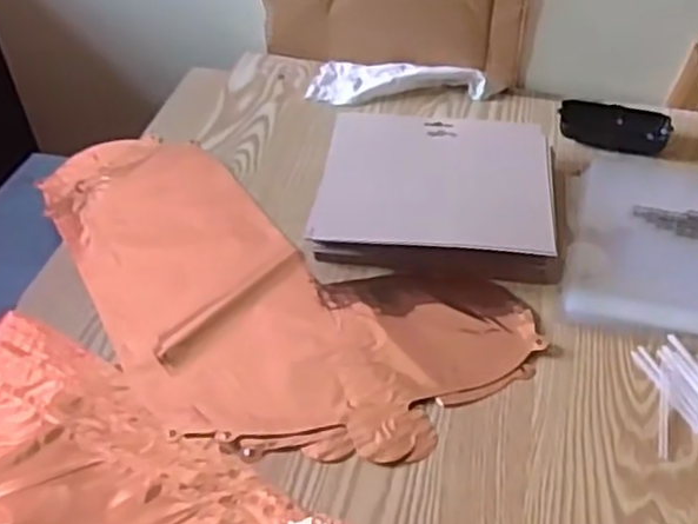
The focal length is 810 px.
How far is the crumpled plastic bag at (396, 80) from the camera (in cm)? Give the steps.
Edge pixels: (309, 84), (486, 84)
Actual span ≈ 18.5 cm
Span in the image = 486 - 309 = 177 px
Distance from the camera = focal length * actual span / span in the image = 810 * 18.5 / 177 = 84.7 cm
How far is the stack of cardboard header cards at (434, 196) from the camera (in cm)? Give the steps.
Edge pixels: (312, 206), (558, 228)
Actual span ≈ 21.2 cm
Span in the image = sqrt((558 - 312)^2 + (228 - 206)^2) = 247 px
Distance from the camera = focal length * actual span / span in the image = 810 * 21.2 / 247 = 69.5 cm
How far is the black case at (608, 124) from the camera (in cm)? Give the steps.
Edge pixels: (559, 118), (670, 137)
Actual span ≈ 11.0 cm
Span in the image = sqrt((670 - 559)^2 + (137 - 118)^2) = 113 px
Distance from the camera = focal length * actual span / span in the image = 810 * 11.0 / 113 = 78.8 cm
